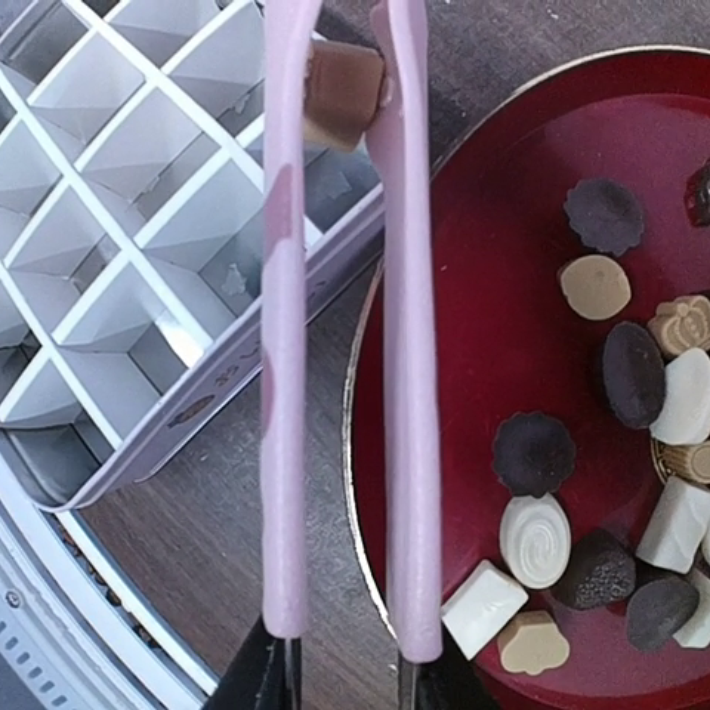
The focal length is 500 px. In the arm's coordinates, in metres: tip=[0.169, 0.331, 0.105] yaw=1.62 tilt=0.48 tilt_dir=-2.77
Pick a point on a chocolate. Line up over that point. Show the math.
Chocolate: pixel (533, 447)
Where the gripper would land: (384, 518)
Gap right in the picture ≈ 0.050 m
Gap up in the picture ≈ 0.025 m
Picture right, in the arm's axes = (cos(yaw), sin(yaw)) = (cos(1.62), sin(1.62)) = (-0.049, 0.999)
Picture up, in the arm's axes = (-sin(yaw), cos(yaw)) = (-0.999, -0.049)
Move = gap right × picture right + gap up × picture up = 0.050 × (-0.049, 0.999) + 0.025 × (-0.999, -0.049) = (-0.027, 0.049) m
Goal = tip + move = (0.169, 0.331) + (-0.027, 0.049) = (0.142, 0.380) m
Length of the move = √((-0.027)² + 0.049²) = 0.056 m
Already lined up (within 0.02 m)? 0.056 ≥ 0.02, so no
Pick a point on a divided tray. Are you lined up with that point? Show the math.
Divided tray: pixel (79, 200)
Where the gripper would land: (384, 518)
Gap right in the picture ≈ -0.107 m
Gap up in the picture ≈ 0.114 m
Picture right, in the arm's axes = (cos(yaw), sin(yaw)) = (cos(1.62), sin(1.62)) = (-0.049, 0.999)
Picture up, in the arm's axes = (-sin(yaw), cos(yaw)) = (-0.999, -0.049)
Move = gap right × picture right + gap up × picture up = -0.107 × (-0.049, 0.999) + 0.114 × (-0.999, -0.049) = (-0.109, -0.112) m
Goal = tip + move = (0.169, 0.331) + (-0.109, -0.112) = (0.060, 0.219) m
Length of the move = √((-0.109)² + (-0.112)²) = 0.156 m
Lined up (within 0.02 m)? 0.156 ≥ 0.02, so no
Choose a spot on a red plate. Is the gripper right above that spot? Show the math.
Red plate: pixel (638, 119)
Where the gripper would land: (384, 518)
Gap right in the picture ≈ 0.110 m
Gap up in the picture ≈ 0.151 m
Picture right, in the arm's axes = (cos(yaw), sin(yaw)) = (cos(1.62), sin(1.62)) = (-0.049, 0.999)
Picture up, in the arm's axes = (-sin(yaw), cos(yaw)) = (-0.999, -0.049)
Move = gap right × picture right + gap up × picture up = 0.110 × (-0.049, 0.999) + 0.151 × (-0.999, -0.049) = (-0.156, 0.102) m
Goal = tip + move = (0.169, 0.331) + (-0.156, 0.102) = (0.013, 0.433) m
Length of the move = √((-0.156)² + 0.102²) = 0.186 m
Lined up (within 0.02 m)? 0.186 ≥ 0.02, so no
